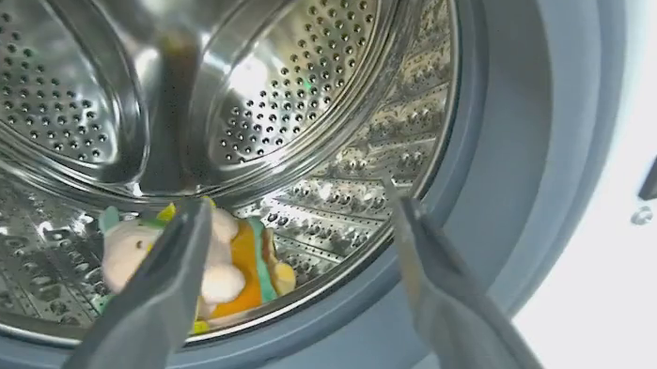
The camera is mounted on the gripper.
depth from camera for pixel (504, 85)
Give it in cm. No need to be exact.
20 cm
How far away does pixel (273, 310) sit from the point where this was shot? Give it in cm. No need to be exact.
31 cm
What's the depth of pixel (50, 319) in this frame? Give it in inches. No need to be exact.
11 in
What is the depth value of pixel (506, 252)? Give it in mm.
203 mm
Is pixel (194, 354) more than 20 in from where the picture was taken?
no
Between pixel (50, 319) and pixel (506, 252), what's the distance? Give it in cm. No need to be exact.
27 cm
